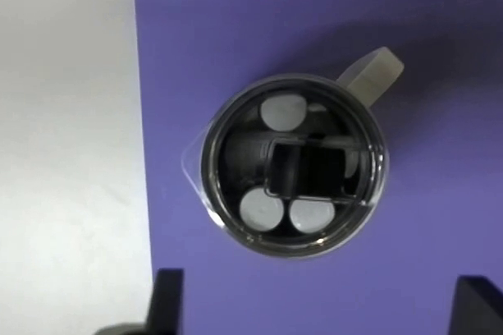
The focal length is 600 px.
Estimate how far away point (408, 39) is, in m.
0.35
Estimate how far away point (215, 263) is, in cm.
38.8
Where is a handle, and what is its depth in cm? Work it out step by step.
Position in the image: (374, 76)
Endpoints: (353, 93), (392, 52)
Apparent size = sqrt((392 - 353)**2 + (93 - 52)**2) = 57 px
Physical size ~ 2.8 cm
Depth = focal length * physical size / apparent size = 600 * 2.8 / 57 = 29.5 cm
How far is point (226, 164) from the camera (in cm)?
27.8
